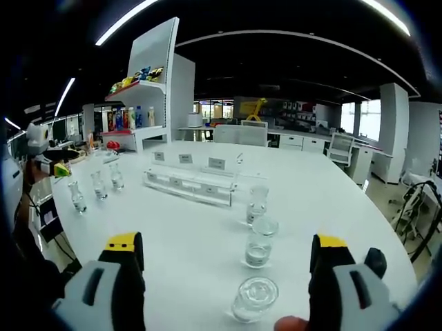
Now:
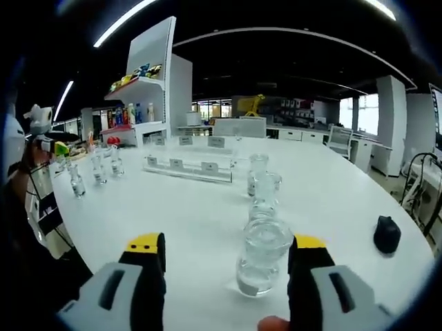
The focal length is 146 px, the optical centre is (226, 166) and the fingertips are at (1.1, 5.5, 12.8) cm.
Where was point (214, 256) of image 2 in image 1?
[213, 285]
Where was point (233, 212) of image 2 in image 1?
[232, 239]
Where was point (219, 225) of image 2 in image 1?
[218, 255]
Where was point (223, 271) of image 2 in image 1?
[220, 299]
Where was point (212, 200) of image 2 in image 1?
[211, 226]
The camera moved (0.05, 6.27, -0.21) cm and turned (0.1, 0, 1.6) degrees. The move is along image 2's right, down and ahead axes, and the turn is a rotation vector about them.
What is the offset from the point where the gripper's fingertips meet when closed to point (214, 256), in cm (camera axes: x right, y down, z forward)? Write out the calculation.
In image 1: (213, 285)
Lens distortion: too large to triangulate
Depth: about 17.1 cm
Right of the camera: about -1.7 cm
Down from the camera: about 12.4 cm
From the fingertips = (right, down, depth) - fingertips = (-1.7, 12.4, 17.1) - (1.1, 5.5, 12.8) = (-2.8, 6.9, 4.3) cm
Between the fingers? no
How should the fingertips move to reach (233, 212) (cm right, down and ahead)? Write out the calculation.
In image 1: (232, 239)
Lens distortion: too large to triangulate
Depth: about 27.0 cm
Right of the camera: about 1.3 cm
Down from the camera: about 8.8 cm
From the fingertips = (right, down, depth) - fingertips = (1.3, 8.8, 27.0) - (1.1, 5.5, 12.8) = (0.2, 3.3, 14.2) cm
Between the fingers? no
